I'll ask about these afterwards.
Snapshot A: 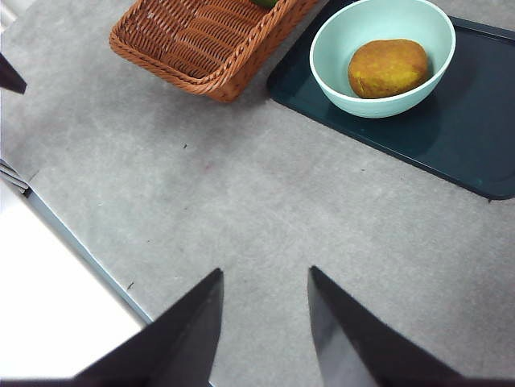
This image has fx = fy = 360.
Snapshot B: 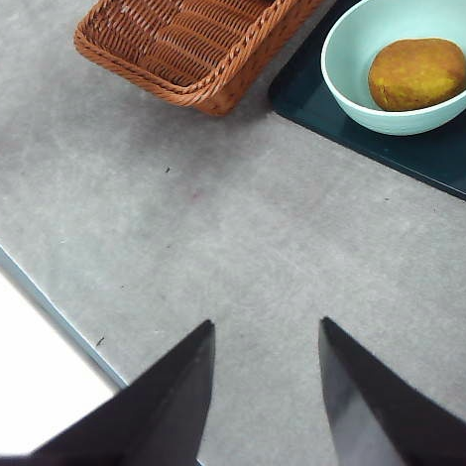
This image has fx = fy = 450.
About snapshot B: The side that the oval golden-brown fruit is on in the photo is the right.
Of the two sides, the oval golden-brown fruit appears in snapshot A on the right.
